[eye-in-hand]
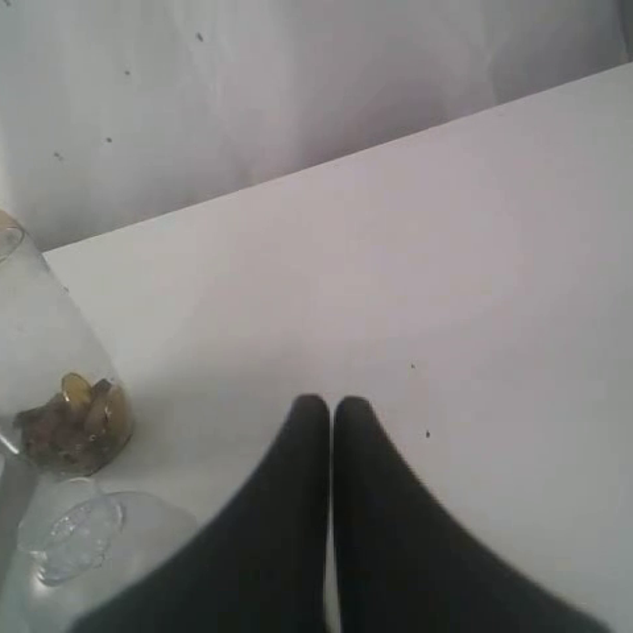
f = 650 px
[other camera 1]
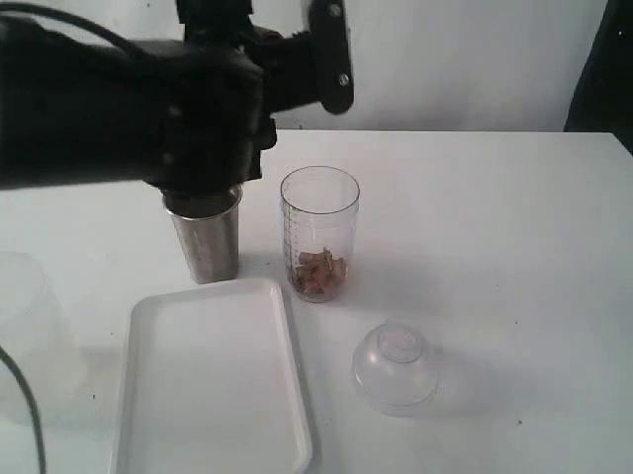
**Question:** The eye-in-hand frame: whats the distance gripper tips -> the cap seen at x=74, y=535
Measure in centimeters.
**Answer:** ~32.1 cm

